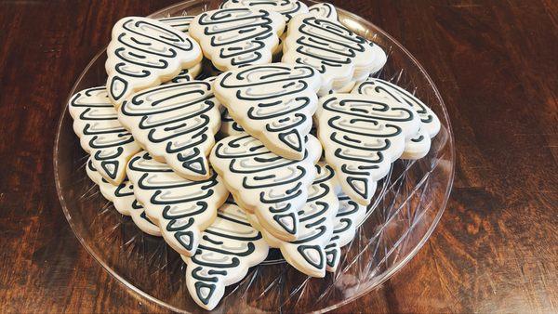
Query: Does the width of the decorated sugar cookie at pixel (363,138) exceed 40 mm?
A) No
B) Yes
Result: B) Yes
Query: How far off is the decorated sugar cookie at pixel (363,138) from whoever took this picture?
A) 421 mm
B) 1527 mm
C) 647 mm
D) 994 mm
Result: C) 647 mm
